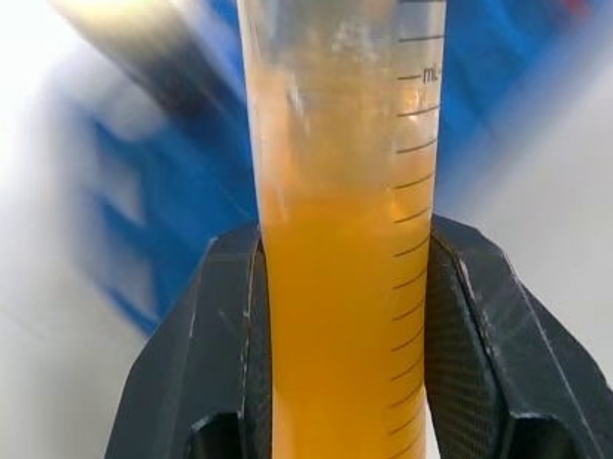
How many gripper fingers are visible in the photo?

Two

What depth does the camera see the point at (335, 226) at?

7.8 cm

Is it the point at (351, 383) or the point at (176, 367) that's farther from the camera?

The point at (351, 383)

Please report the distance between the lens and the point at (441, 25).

7.5 cm

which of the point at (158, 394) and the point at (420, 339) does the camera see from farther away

The point at (420, 339)

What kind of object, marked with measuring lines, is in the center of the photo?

Cylinder

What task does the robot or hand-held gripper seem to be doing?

Holding a graduated container

